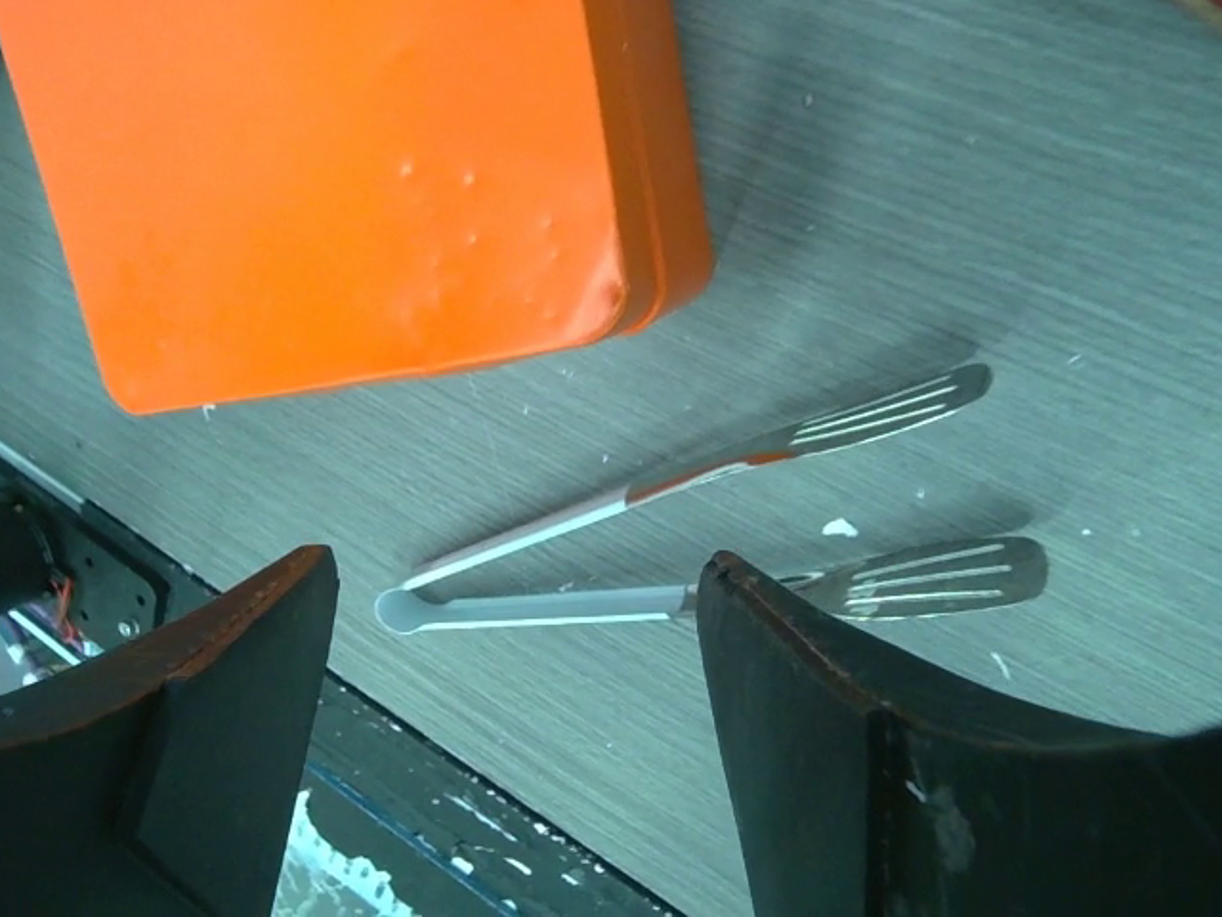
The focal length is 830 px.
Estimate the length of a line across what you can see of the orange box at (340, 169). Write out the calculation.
Actual span ≈ 20.9 cm
Opposite edges: (53, 208), (688, 124)
Span in the image = √((688 - 53)² + (208 - 124)²) = 641 px
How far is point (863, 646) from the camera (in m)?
0.10
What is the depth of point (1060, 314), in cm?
22.4
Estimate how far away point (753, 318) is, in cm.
26.1
